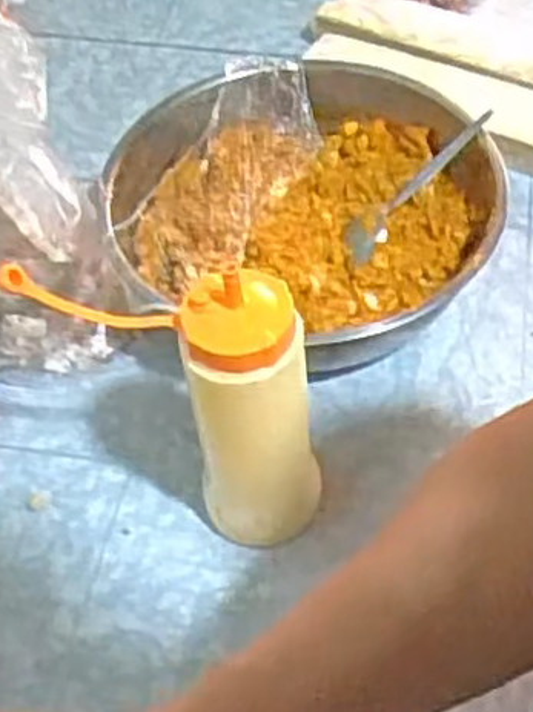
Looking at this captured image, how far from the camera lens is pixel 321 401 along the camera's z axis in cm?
71.5

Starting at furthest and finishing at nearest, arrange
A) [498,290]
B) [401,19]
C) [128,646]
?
[401,19]
[498,290]
[128,646]

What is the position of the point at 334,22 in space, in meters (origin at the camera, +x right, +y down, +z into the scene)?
(0.065, -0.322, 0.952)

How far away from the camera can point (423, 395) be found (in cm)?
71.4

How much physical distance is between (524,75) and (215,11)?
345 mm

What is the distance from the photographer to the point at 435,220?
733 mm

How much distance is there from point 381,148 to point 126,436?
1.022 feet

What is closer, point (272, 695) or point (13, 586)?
point (272, 695)

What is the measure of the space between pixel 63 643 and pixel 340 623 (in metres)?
0.281

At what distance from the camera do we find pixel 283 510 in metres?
0.636

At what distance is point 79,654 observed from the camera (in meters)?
0.615

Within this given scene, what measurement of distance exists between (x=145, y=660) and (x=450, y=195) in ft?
1.335

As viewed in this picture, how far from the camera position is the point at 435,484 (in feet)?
1.330

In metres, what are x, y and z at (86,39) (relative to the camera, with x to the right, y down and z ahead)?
(-0.180, -0.319, 1.014)

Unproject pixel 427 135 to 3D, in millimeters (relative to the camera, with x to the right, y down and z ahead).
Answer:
(129, -176, 785)

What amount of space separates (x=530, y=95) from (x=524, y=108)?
0.016 m

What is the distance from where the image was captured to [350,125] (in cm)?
81.8

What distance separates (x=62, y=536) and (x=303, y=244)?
26.5cm

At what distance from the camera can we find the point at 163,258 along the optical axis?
2.351 feet

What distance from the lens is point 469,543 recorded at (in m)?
0.389

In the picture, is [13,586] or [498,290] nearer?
[13,586]

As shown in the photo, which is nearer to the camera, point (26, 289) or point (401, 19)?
point (26, 289)

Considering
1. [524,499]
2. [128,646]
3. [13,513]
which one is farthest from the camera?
[13,513]
